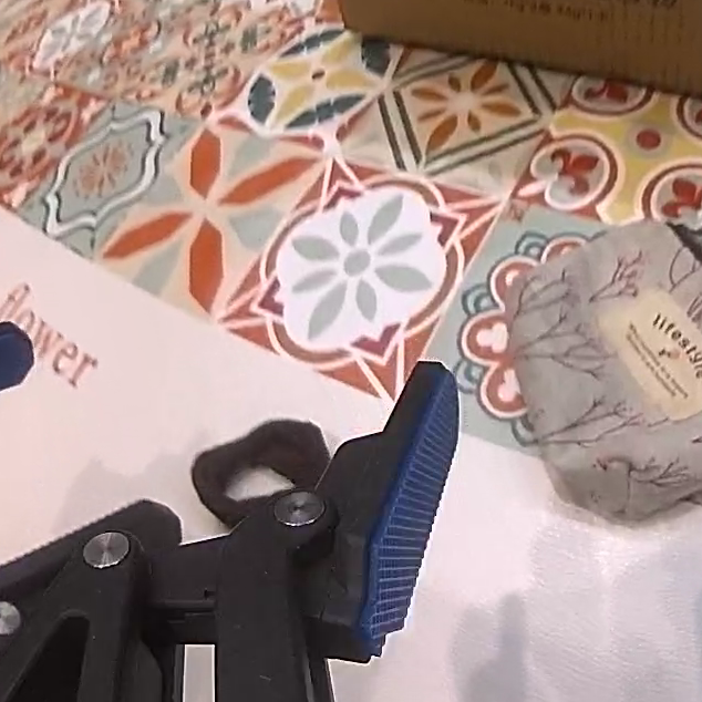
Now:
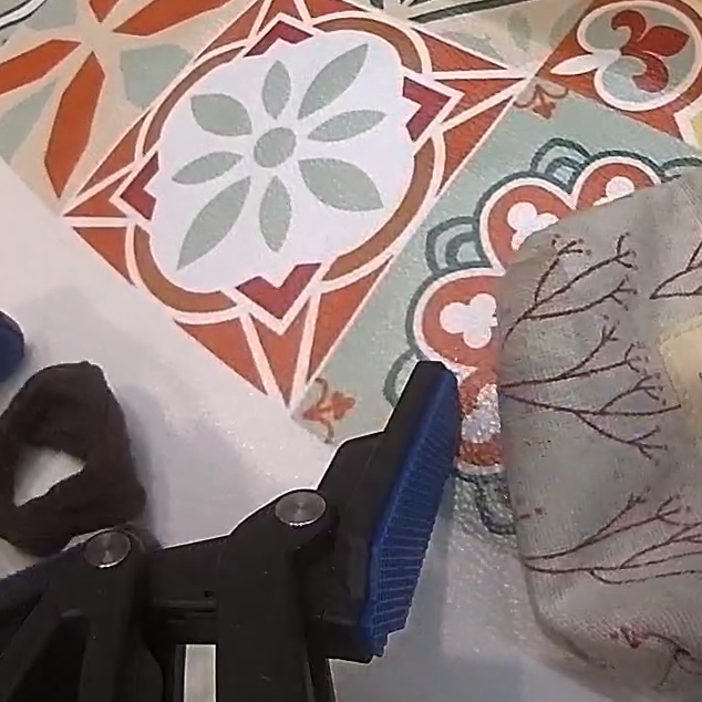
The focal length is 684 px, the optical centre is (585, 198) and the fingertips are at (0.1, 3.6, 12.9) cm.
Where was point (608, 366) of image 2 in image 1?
[566, 333]
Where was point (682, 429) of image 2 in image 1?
[620, 365]
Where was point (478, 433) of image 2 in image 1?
[508, 395]
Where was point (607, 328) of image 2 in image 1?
[562, 314]
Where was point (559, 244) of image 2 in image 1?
[530, 279]
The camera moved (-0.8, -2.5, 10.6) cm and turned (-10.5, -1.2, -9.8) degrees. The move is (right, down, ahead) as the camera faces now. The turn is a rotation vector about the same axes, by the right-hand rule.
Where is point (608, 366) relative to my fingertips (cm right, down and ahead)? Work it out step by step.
Same point in image 1: (566, 333)
Lens distortion: small
Without the rotation = (566, 333) rotated by (10.5, 1.2, 9.8) degrees = (569, 203)
Disparity in y = 203 - 366 = -163 px
Pixels from centre = 203 - 198 = 5 px
Depth = (focal length × move down - pixels from centre × move ahead) / disparity = (684 × (-2.5) - 5 × 10.6) / (-163) = (-1710 - 53) / (-163) = -1763 / (-163) = 10.8 cm
Right of the camera = (x - centre x) × depth / focal length = (608 - 585) × 10.8 / 684 = 0.4 cm
Down from the camera = (y - centre y) × depth / focal length = (366 - 198) × 10.8 / 684 = 2.7 cm
From the fingertips = (right, down, depth) - fingertips = (0.4, 2.7, 10.8) - (0.1, 3.6, 12.9) = (0.3, -0.9, -2.1) cm
Is that point where the fingertips would close? maybe
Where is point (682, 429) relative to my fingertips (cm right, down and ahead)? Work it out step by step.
Same point in image 1: (620, 365)
Lens distortion: small
Without the rotation = (620, 365) rotated by (10.5, 1.2, 9.8) degrees = (616, 242)
Disparity in y = 242 - 429 = -187 px
Pixels from centre = 242 - 198 = 44 px
Depth = (focal length × move down - pixels from centre × move ahead) / disparity = (684 × (-2.5) - 44 × 10.6) / (-187) = (-1710 - 466.4) / (-187) = -2176.4 / (-187) = 11.6 cm
Right of the camera ≈ 1.7 cm
Down from the camera ≈ 4.1 cm
From the fingertips = (right, down, depth) - fingertips = (1.7, 4.1, 11.6) - (0.1, 3.6, 12.9) = (1.6, 0.5, -1.3) cm
Is that point where the fingertips would close? yes
